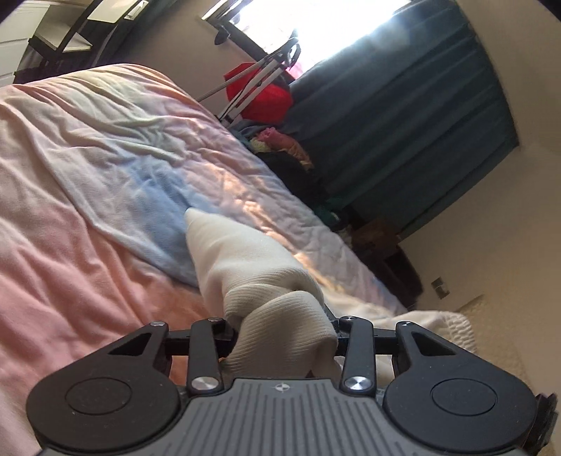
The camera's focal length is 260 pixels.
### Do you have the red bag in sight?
yes

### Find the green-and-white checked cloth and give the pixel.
no green-and-white checked cloth in this image

